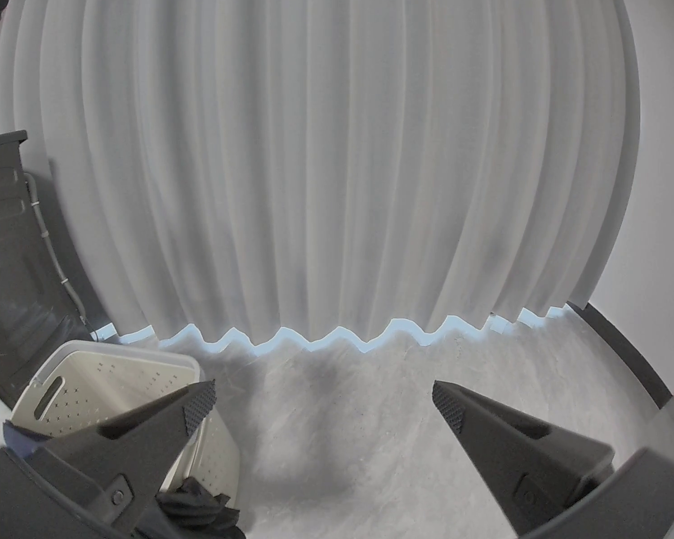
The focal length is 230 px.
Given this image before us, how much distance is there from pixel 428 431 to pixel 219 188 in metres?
0.87

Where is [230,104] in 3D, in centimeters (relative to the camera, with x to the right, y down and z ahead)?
(-23.0, -36.8, 42.2)

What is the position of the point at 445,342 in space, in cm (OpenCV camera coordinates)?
(42.3, 28.2, 85.6)

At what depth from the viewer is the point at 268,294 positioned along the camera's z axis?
70.4cm

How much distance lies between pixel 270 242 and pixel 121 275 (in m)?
0.62

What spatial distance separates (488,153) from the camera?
1.740ft

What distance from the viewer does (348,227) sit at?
64.6 cm

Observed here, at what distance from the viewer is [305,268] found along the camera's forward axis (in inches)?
26.30

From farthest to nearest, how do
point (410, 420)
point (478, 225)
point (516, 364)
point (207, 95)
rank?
point (516, 364), point (478, 225), point (410, 420), point (207, 95)

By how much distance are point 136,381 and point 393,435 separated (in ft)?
2.09

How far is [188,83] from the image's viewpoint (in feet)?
1.36

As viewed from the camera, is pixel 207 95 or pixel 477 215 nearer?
pixel 207 95

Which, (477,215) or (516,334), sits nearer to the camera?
(477,215)

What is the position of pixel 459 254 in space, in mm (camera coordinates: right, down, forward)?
(377, -46, 680)

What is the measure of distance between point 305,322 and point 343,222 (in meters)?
0.36

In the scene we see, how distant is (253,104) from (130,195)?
45.9cm

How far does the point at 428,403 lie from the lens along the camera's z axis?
636 millimetres

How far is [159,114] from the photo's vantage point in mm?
399

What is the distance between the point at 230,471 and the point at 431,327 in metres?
0.78

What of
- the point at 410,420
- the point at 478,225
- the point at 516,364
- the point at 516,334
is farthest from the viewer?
the point at 516,334

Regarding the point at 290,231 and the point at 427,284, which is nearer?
the point at 290,231

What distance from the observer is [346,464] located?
0.48 meters

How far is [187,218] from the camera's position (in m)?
0.56
